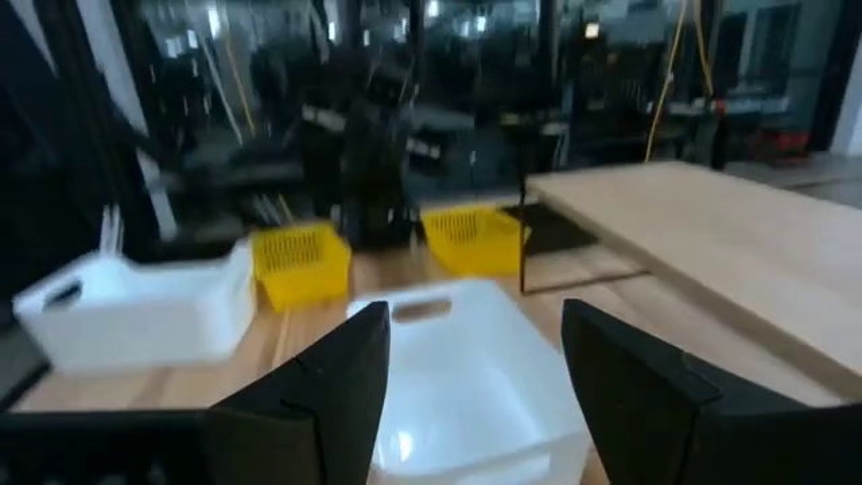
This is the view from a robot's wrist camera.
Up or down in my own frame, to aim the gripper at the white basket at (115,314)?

It's down.

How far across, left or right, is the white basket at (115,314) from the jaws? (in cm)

31.8 cm left, approximately.

